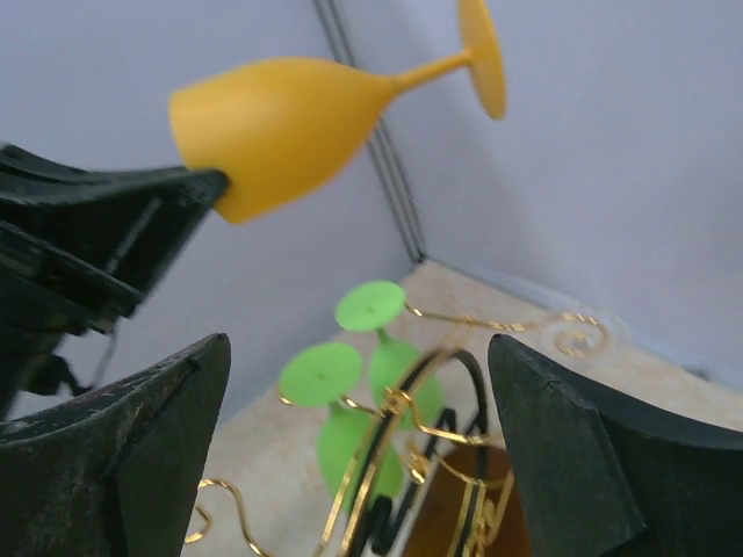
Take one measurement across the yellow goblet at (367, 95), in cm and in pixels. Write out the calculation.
True size ~ 16.6 cm
Edge pixels: (185, 165), (498, 46)
Apparent size = sqrt((498 - 185)**2 + (165 - 46)**2) = 335 px
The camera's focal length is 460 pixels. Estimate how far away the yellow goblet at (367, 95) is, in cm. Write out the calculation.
Depth = focal length * true size / apparent size = 460 * 16.6 / 335 = 22.8 cm
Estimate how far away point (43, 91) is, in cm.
55.8
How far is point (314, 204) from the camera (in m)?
0.829
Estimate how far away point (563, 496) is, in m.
0.093
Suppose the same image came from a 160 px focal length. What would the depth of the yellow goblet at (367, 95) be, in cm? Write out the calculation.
Depth = focal length * true size / apparent size = 160 * 16.6 / 335 = 7.9 cm
